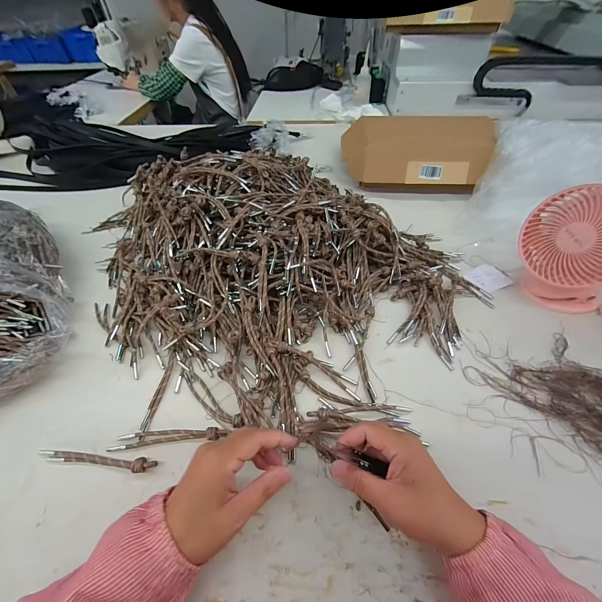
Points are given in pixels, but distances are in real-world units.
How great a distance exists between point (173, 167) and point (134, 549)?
25.31 inches

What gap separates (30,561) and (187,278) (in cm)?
38.2

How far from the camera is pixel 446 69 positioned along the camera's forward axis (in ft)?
3.119

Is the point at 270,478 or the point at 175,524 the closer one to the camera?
the point at 175,524

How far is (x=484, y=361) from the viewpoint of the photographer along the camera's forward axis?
0.407 metres

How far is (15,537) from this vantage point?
280 millimetres

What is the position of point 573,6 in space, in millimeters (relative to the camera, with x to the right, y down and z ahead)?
(1143, -1236, 1144)

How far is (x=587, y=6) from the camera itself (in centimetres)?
110.4

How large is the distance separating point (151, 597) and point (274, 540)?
0.131m

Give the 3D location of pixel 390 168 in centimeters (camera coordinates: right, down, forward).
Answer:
(21.8, -32.3, 66.0)

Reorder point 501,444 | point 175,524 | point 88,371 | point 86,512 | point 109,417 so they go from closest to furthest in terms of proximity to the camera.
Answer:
1. point 175,524
2. point 86,512
3. point 501,444
4. point 109,417
5. point 88,371

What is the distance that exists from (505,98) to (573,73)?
31.6 cm

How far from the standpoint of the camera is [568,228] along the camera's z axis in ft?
1.296

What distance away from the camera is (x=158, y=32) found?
5.255 feet

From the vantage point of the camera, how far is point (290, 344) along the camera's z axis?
40.0cm

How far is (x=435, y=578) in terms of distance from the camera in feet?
0.858

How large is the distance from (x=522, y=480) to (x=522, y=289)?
0.318 metres

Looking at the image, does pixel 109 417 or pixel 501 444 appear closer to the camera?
pixel 501 444

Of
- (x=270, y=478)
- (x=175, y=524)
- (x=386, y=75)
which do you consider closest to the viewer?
(x=175, y=524)

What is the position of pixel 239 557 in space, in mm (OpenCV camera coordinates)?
(-62, 258, 271)

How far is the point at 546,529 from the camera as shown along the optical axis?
292 mm

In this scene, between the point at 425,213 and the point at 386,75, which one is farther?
the point at 386,75

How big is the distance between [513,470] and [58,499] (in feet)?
1.743
